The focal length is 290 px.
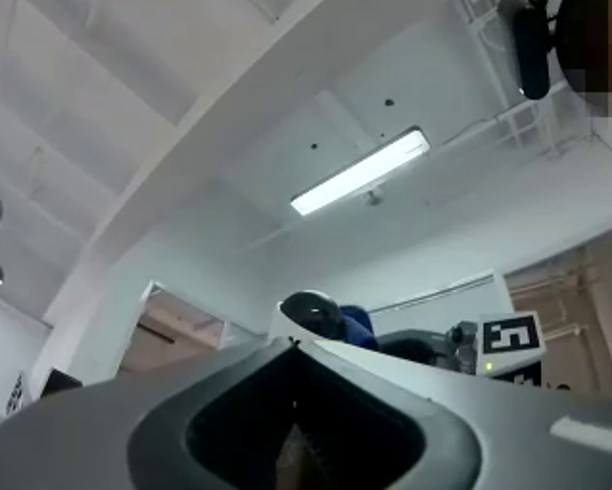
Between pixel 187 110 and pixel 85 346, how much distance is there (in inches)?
95.06

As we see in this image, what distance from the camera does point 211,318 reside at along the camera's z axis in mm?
3133

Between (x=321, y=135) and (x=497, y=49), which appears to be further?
(x=321, y=135)

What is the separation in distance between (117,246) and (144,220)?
51.1 cm

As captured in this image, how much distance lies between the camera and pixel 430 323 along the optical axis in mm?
2301

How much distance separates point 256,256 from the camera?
12.510ft

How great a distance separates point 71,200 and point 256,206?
2.858 meters

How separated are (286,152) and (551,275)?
266.0 centimetres

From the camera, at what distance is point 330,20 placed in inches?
26.16

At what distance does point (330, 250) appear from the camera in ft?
11.381

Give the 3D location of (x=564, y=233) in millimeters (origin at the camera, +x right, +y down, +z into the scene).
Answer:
(2007, -26, 1842)

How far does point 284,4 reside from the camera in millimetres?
1783

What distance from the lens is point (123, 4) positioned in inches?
67.95

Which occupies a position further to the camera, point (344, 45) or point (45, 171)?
point (45, 171)

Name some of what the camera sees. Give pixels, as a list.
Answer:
- cloth (352,325)

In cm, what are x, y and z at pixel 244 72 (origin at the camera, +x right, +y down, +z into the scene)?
(-19.5, -54.6, 80.5)

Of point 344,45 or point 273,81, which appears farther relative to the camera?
point 273,81

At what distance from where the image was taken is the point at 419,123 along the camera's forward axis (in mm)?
2519
